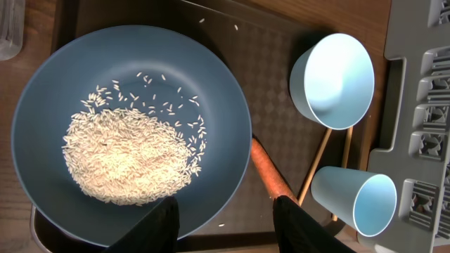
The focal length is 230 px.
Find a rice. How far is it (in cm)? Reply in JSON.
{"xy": [127, 154], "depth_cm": 23.3}
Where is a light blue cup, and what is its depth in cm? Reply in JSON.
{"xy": [332, 80], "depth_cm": 33.0}
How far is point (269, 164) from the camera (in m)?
0.29
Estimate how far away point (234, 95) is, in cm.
23.8
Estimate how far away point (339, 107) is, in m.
0.33
